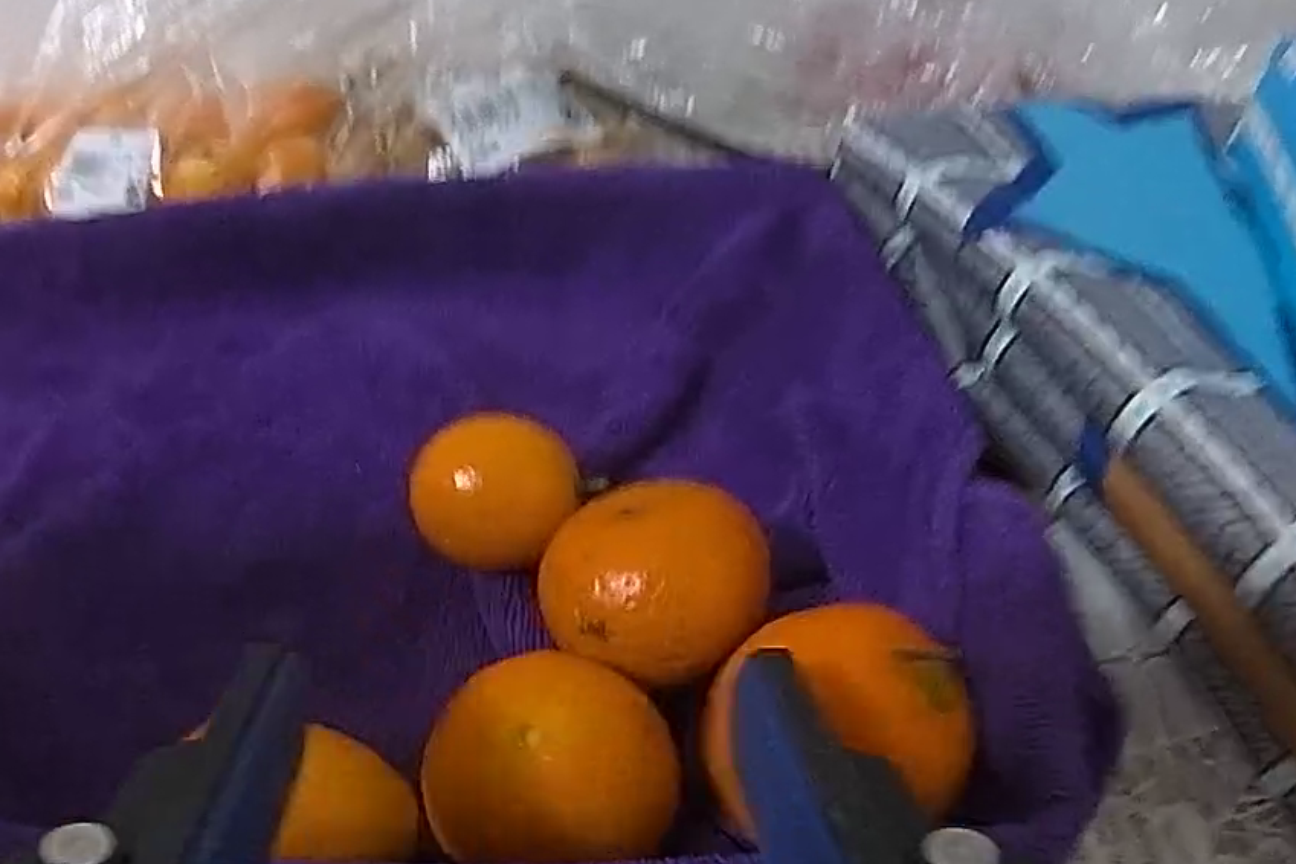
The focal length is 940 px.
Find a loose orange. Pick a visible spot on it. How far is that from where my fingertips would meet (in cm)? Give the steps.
Where the fingertips would meet: at (527, 687), depth ~ 12.9 cm
Loose orange: at (551, 759), depth ~ 13.2 cm
Forward = object depth - fingertip depth = 13.2 - 12.9 = 0.3 cm
Right of the fingertips ~ 0.4 cm
Down from the fingertips ~ 1.2 cm
Total distance = sqrt(forward**2 + right**2 + down**2) = sqrt(0.3**2 + 0.4**2 + 1.2**2) = 1.3 cm
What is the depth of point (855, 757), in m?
0.089
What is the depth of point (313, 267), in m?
0.271
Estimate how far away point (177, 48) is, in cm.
34.7
